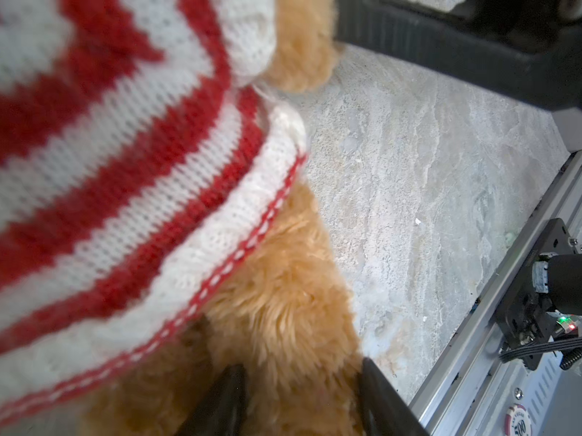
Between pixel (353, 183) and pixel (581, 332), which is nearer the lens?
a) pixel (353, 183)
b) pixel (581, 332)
a
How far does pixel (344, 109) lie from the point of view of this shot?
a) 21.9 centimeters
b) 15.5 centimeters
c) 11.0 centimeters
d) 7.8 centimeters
a
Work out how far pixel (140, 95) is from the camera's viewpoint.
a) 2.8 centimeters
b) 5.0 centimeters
b
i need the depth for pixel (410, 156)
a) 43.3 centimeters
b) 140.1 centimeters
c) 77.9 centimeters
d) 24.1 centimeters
d
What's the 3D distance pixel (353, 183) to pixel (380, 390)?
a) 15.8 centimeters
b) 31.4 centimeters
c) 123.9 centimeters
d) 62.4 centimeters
a
